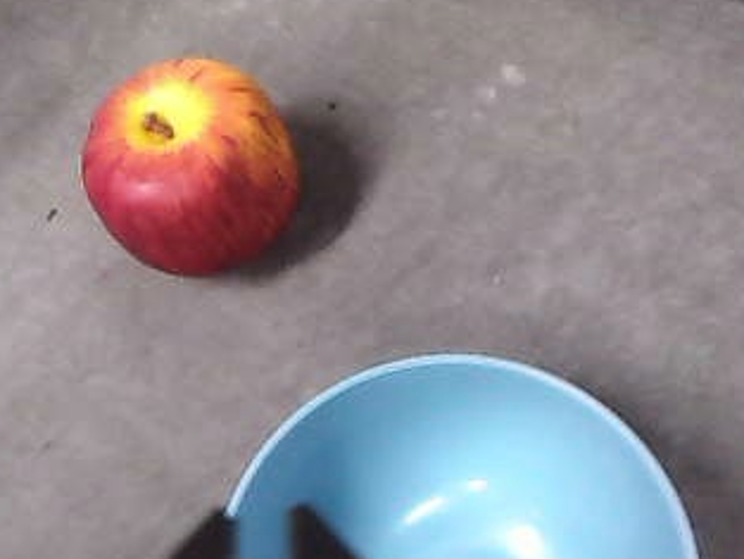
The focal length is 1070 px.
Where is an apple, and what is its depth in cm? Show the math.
Position in the image: (193, 165)
Opposite edges: (130, 76), (253, 260)
Apparent span = √((253 - 130)² + (260 - 76)²) = 221 px
Physical span ≈ 7.7 cm
Depth = focal length · physical span / apparent span = 1070 · 7.7 / 221 = 37.3 cm
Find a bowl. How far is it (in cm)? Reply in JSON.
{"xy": [502, 550], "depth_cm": 31.7}
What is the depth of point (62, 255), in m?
0.428
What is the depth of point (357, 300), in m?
0.375
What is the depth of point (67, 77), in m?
0.476
